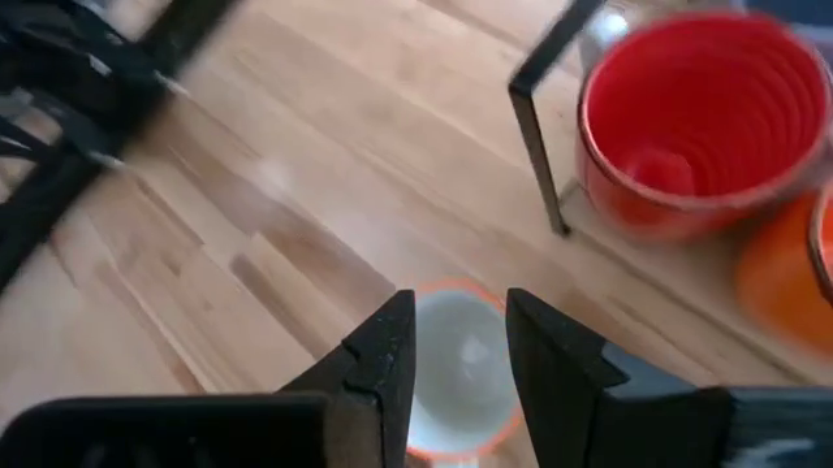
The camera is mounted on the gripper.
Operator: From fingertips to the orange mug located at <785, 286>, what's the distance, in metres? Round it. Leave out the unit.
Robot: 0.14
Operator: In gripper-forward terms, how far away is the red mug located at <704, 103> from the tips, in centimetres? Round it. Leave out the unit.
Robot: 11
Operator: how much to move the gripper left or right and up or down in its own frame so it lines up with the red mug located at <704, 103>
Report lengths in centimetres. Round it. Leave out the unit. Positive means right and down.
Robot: 12, -5
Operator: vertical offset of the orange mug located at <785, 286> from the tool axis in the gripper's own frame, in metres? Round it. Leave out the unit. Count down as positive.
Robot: 0.02
